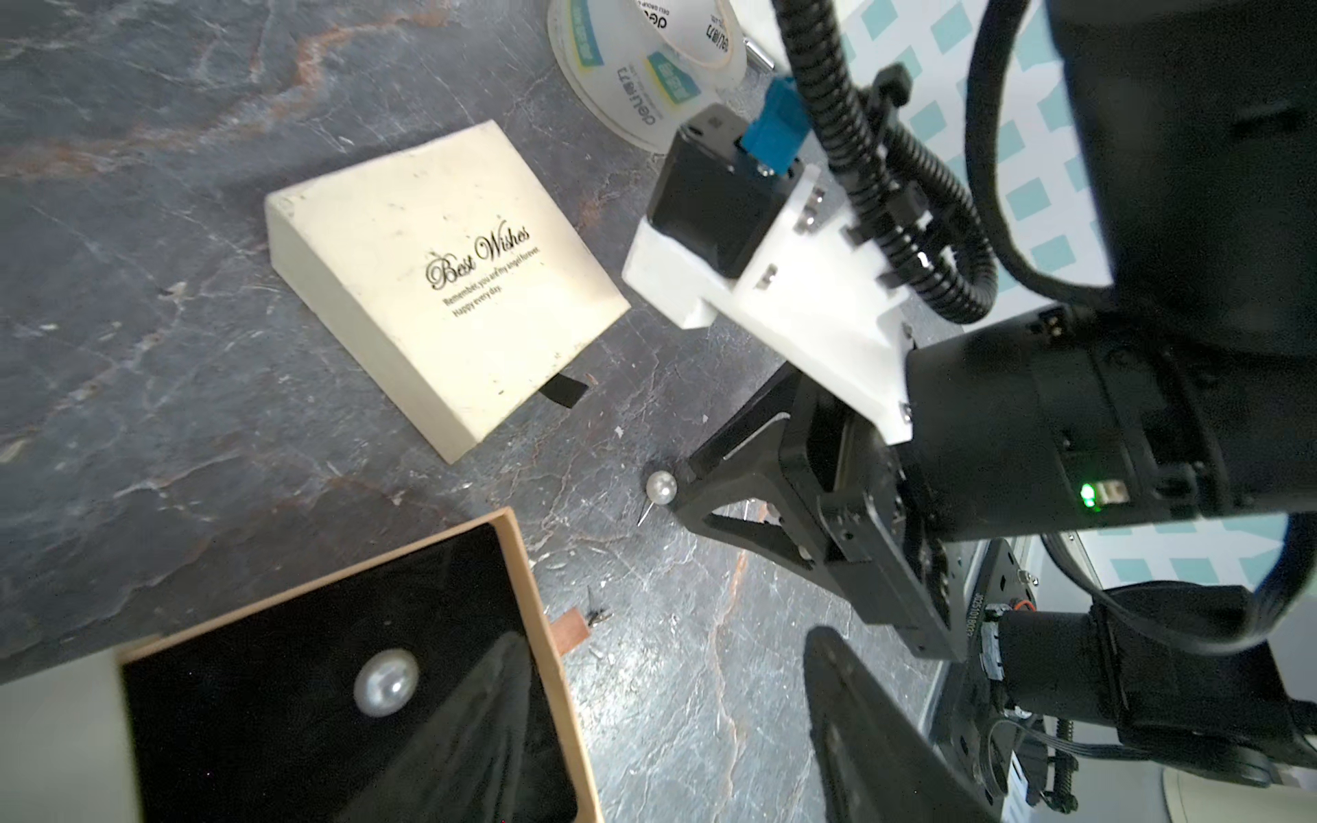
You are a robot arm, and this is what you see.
Q: Width of the beige box at (427, 247) please.
A: approx. 8.3 cm
Q: Give me the range from the camera to the beige box at (427, 247).
A: approx. 13.8 cm
